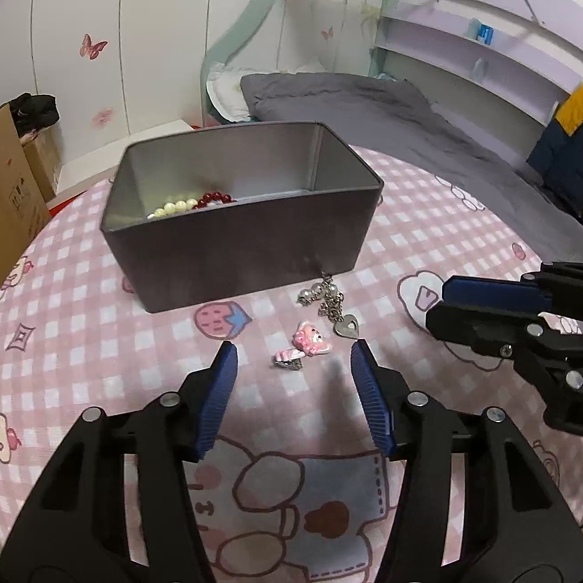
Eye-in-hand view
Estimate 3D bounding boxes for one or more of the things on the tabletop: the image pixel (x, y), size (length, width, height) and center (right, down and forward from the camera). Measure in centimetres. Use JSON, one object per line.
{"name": "gray storage box", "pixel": [305, 208], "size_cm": [14.6, 10.0, 6.5], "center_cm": [-3.3, -5.6, 16.3]}

